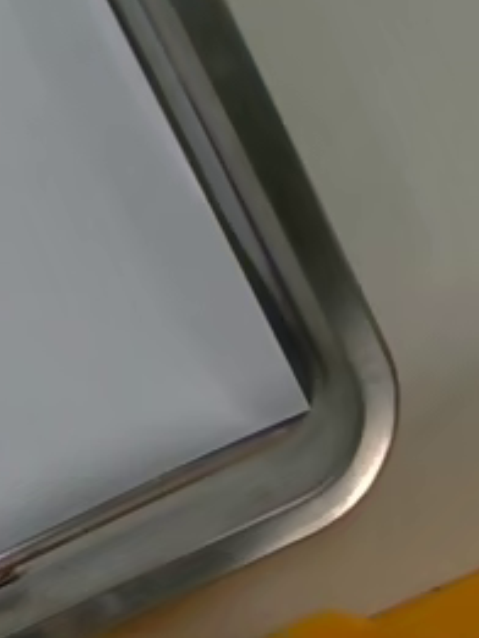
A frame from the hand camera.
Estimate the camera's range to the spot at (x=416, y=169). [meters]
0.284 meters
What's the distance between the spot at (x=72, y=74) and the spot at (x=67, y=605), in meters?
0.151 meters
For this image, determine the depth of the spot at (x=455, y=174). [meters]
0.285 meters
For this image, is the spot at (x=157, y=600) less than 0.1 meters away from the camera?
No
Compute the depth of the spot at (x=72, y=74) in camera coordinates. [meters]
0.264 meters
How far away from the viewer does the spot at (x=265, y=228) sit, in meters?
0.266 meters
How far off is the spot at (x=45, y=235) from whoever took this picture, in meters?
0.272 meters
